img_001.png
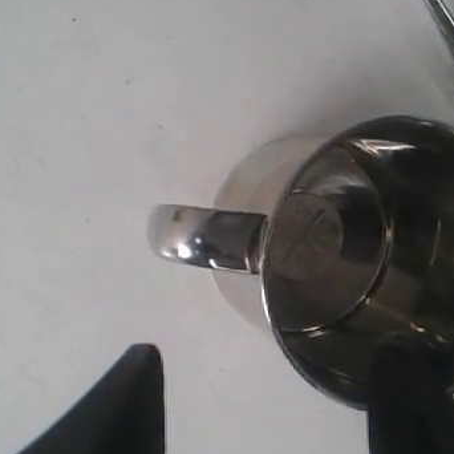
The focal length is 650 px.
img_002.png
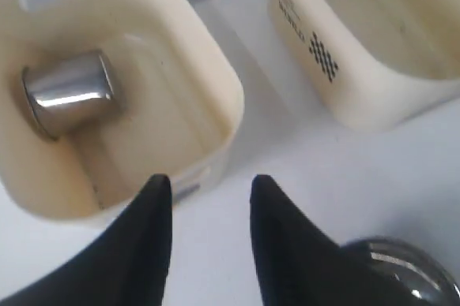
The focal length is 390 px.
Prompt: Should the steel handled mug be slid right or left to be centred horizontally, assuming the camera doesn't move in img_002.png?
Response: Right.

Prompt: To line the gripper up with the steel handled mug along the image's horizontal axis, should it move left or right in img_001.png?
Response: Right.

